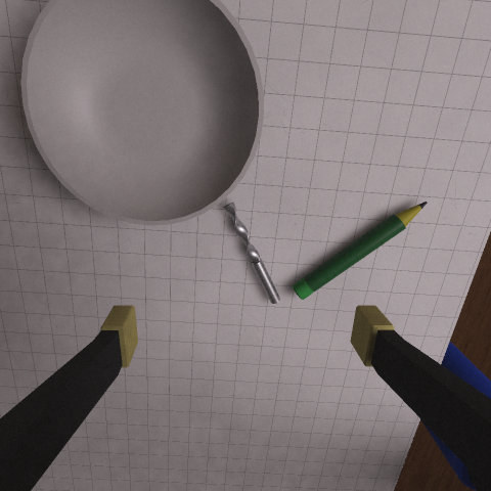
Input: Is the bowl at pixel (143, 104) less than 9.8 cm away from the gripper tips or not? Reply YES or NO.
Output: NO
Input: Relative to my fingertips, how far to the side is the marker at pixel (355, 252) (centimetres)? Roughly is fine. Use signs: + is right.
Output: 9
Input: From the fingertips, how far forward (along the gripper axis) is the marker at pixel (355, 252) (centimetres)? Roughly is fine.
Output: 12
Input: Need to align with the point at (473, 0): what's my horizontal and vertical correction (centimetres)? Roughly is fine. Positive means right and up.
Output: (15, 14)
